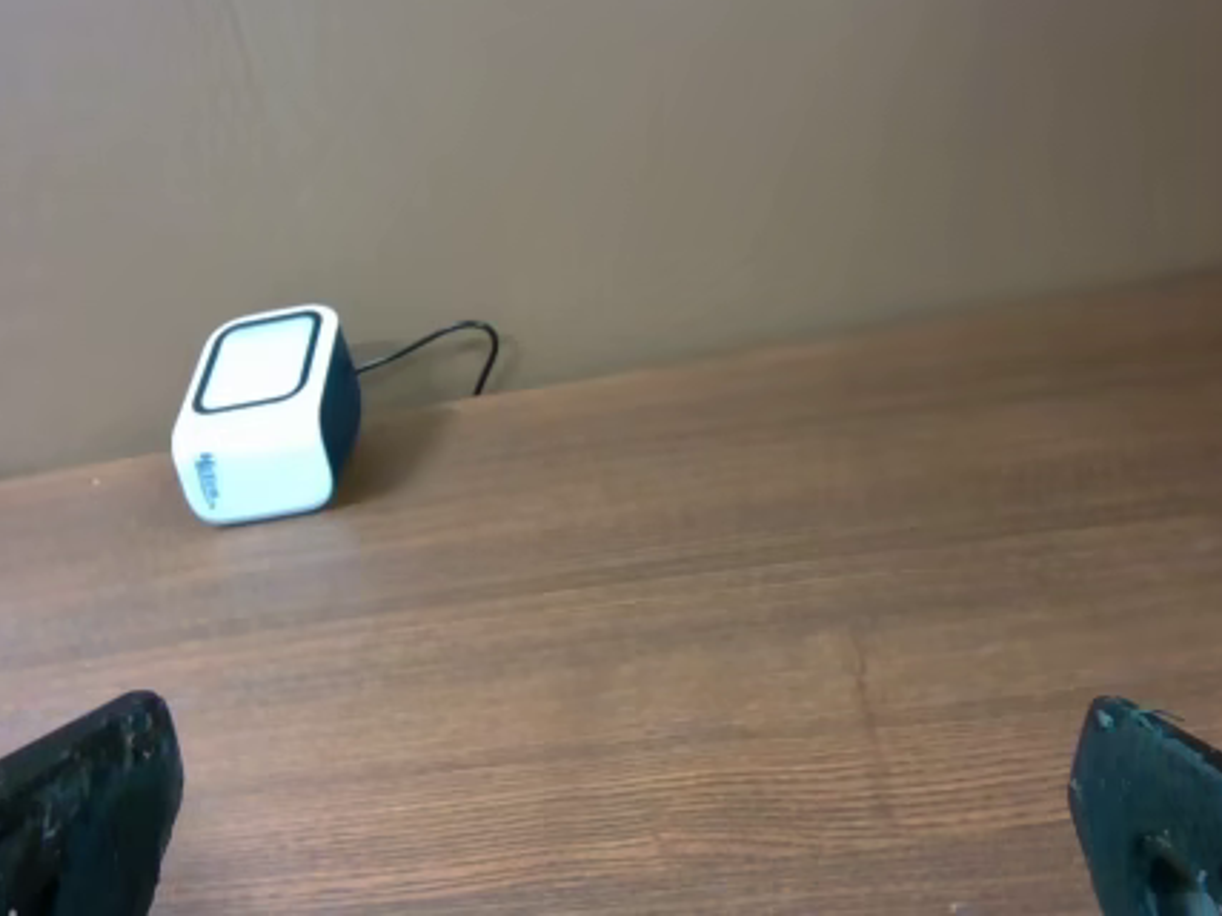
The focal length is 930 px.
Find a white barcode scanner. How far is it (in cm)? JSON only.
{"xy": [270, 416], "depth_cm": 52.4}
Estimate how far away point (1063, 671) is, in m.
0.331
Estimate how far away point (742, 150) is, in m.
0.585
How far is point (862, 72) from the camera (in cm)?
56.4
